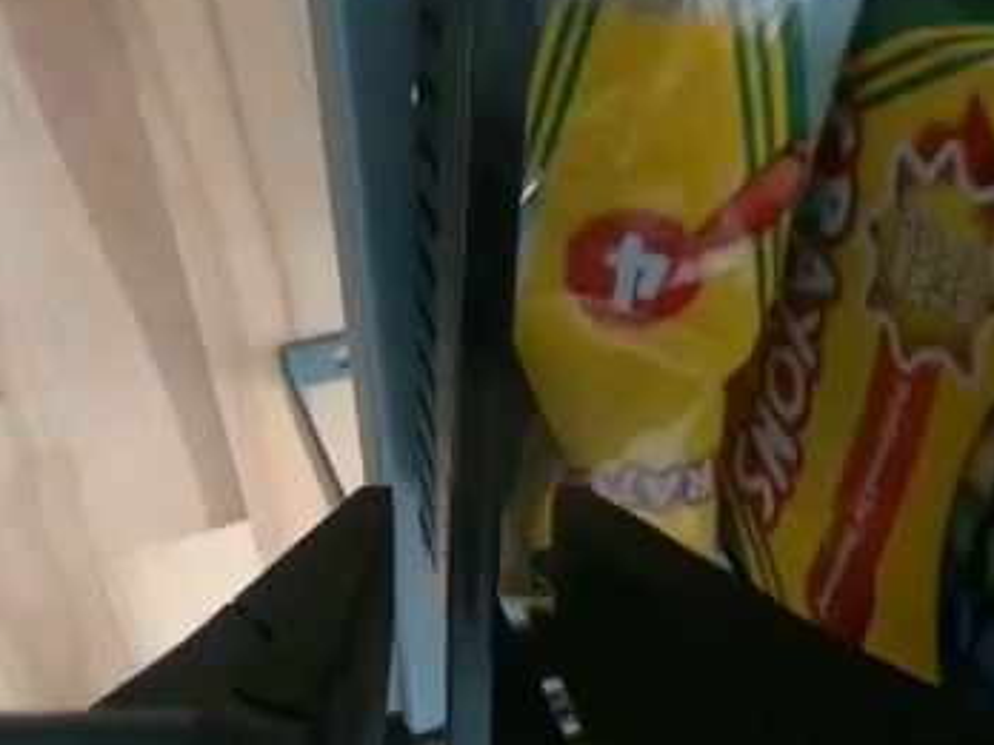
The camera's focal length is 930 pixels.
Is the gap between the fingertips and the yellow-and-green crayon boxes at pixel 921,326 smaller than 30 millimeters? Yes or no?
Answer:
No
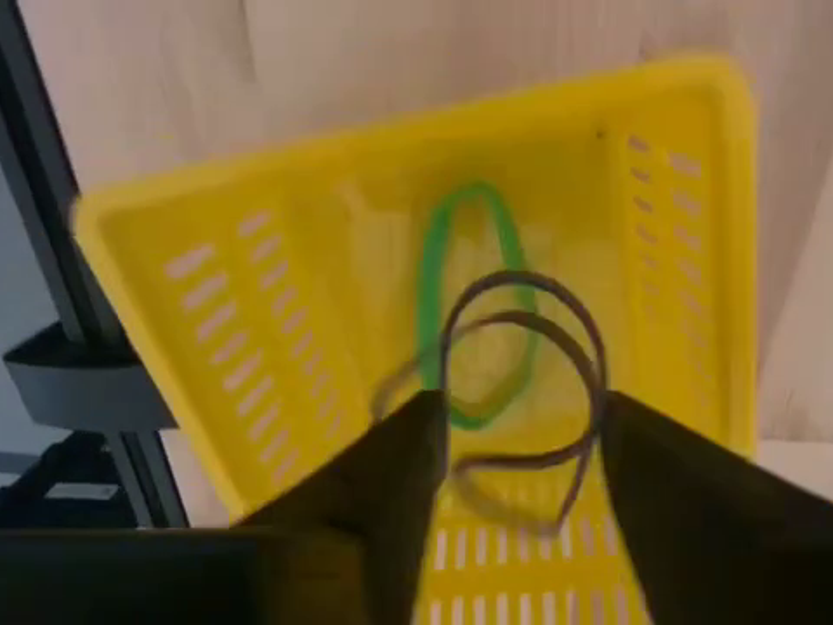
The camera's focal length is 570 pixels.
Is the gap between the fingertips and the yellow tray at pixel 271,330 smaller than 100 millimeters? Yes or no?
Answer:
Yes
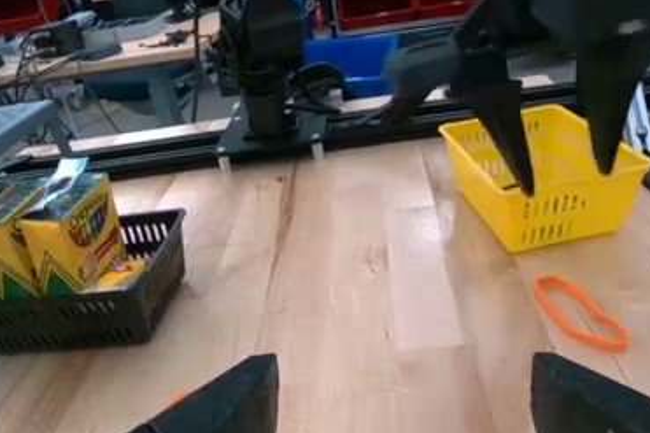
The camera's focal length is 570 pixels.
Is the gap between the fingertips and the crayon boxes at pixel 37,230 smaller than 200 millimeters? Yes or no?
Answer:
No
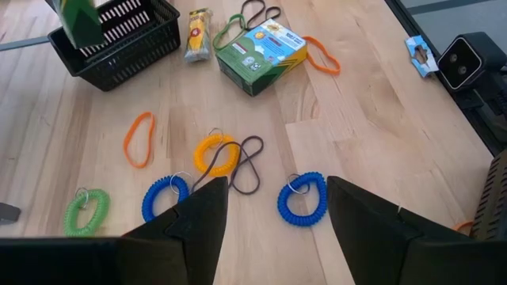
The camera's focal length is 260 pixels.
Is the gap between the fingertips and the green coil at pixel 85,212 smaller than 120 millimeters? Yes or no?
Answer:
No
